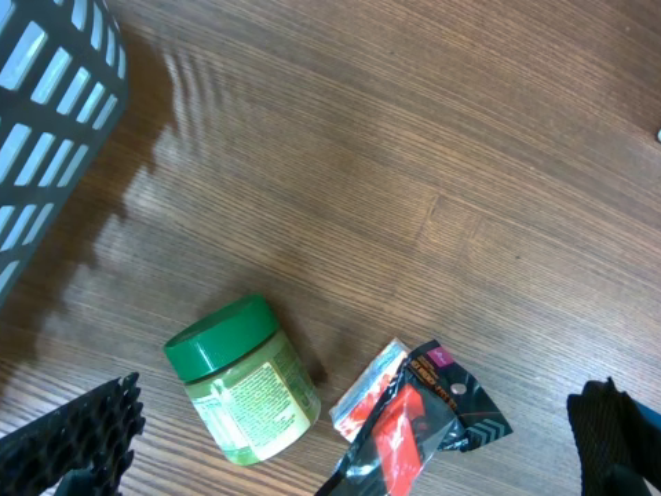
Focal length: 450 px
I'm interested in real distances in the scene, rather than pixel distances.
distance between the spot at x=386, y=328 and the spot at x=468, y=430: 9 cm
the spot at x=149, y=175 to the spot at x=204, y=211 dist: 4 cm
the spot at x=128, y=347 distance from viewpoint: 30 cm
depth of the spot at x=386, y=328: 32 cm
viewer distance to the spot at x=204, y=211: 30 cm
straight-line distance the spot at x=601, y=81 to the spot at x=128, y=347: 39 cm
